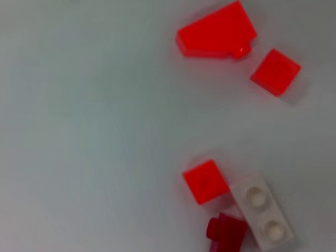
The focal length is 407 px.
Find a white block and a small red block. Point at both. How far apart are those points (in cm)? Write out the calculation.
White block: at (261, 210), depth ~ 18.3 cm
Small red block: at (205, 181), depth ~ 18.7 cm
Gap in the image plane ~ 2.7 cm
Depth gap = 18.7 - 18.3 = 0.4 cm
Straight-line distance = sqrt(gap in the image plane**2 + depth gap**2) = sqrt(2.7**2 + 0.4**2) = 2.7 cm
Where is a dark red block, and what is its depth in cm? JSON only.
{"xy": [225, 235], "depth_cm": 17.8}
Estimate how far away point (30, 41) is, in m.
0.208
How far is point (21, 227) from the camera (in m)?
0.195
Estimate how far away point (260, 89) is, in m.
0.197
